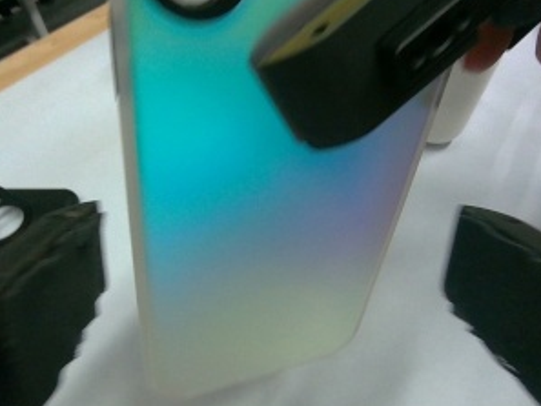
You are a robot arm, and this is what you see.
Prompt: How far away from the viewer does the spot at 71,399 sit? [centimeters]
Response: Approximately 18.4 centimeters

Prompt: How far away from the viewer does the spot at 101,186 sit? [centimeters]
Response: Approximately 27.7 centimeters

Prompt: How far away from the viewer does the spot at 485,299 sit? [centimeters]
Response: Approximately 9.1 centimeters

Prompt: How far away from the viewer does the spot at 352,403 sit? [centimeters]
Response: Approximately 18.6 centimeters

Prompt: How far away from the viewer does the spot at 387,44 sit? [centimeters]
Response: Approximately 7.6 centimeters

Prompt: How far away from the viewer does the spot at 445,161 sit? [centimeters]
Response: Approximately 28.8 centimeters

